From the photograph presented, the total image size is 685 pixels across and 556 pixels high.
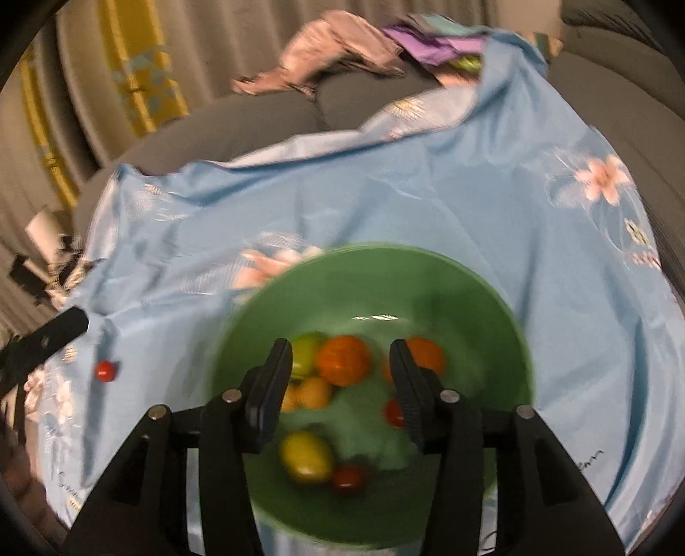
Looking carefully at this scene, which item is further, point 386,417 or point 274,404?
point 386,417

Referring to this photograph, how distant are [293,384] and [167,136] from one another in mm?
599

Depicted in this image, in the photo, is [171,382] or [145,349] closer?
[171,382]

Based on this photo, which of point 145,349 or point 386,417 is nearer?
point 386,417

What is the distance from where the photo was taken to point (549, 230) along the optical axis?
10.66 inches

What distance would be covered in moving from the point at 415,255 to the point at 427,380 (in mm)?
117

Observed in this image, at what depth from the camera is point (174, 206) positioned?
480 millimetres

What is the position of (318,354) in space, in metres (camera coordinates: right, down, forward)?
(-0.021, 0.059, 0.203)

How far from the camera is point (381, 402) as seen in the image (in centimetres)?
18.8

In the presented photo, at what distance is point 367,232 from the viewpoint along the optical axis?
321 mm

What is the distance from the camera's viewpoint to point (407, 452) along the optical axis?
0.159 meters

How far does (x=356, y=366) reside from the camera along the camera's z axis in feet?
0.610

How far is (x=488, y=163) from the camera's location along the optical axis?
1.339ft

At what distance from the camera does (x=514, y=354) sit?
0.128 metres

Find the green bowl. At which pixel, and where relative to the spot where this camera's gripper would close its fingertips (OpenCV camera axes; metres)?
(483,295), offset (0.091, -0.026, 0.027)

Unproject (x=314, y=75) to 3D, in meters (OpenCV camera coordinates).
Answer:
(-0.061, -0.430, 0.426)

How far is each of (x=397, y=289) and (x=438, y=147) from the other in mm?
319

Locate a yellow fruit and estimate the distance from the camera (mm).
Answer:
(305, 455), 145 mm

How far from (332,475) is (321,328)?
12.8cm
